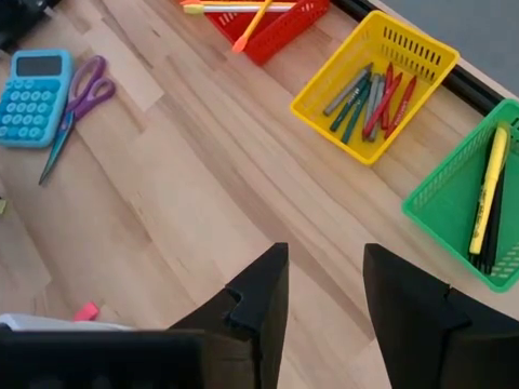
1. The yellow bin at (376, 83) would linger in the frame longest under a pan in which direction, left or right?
right
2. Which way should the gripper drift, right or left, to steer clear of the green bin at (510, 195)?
left
